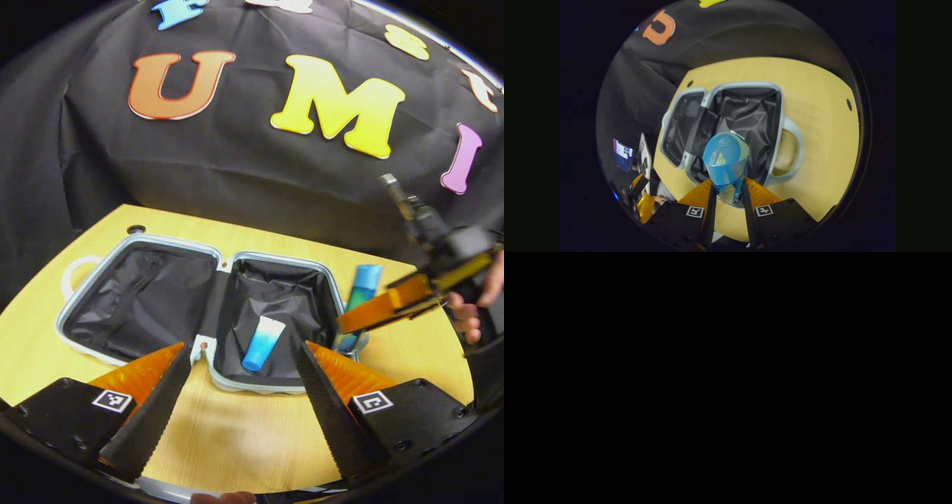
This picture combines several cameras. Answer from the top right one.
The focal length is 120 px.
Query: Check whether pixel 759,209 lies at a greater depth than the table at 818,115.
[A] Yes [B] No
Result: [B]
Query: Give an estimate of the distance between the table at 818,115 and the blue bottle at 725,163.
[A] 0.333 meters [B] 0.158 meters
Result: [A]
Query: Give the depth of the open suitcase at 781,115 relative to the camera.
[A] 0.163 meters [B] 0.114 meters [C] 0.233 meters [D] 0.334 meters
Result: [C]
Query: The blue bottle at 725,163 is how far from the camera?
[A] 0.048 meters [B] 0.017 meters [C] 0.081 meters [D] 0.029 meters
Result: [C]
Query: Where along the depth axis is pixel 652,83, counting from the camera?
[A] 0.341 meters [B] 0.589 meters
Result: [B]
